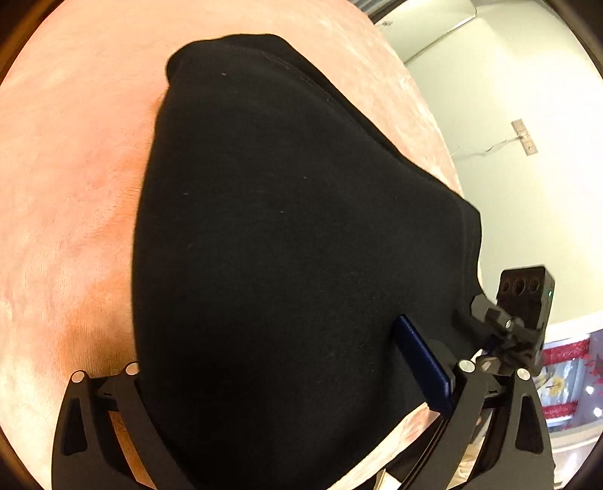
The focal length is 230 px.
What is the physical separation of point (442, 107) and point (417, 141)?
136.9 cm

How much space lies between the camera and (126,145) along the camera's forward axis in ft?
0.27

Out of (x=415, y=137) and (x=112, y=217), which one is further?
(x=415, y=137)

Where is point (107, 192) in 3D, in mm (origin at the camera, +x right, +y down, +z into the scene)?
(-88, -27, 77)

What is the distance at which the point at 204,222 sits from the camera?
0.250 ft

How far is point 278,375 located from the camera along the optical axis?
79 millimetres

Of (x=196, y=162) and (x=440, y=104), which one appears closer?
(x=196, y=162)

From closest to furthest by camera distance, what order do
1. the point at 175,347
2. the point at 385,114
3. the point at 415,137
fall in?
the point at 175,347, the point at 385,114, the point at 415,137

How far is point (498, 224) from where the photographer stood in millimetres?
893

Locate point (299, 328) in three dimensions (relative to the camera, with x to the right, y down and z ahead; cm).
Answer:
(-0.1, 3.0, 8.9)

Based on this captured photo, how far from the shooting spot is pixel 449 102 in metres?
1.11

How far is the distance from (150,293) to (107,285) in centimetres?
3.2

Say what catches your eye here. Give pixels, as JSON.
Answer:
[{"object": "pale wall", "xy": [528, 113]}, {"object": "orange plush bed cover", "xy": [68, 158]}, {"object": "black pants", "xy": [283, 234]}]

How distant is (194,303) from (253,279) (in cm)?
2.3

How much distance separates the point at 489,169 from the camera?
3.026 ft

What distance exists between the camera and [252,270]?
8.3 centimetres

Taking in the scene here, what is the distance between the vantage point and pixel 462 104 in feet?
3.35

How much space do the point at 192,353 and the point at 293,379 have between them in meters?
0.04
